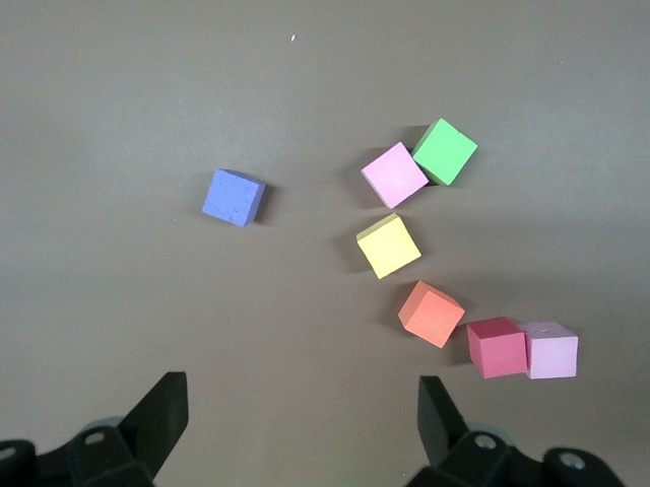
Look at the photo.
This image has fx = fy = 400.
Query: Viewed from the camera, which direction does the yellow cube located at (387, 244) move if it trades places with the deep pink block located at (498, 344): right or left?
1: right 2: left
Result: 1
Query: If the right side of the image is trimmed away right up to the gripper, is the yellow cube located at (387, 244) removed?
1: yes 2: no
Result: 1
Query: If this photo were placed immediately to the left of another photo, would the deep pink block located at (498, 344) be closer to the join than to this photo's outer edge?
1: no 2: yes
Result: 2
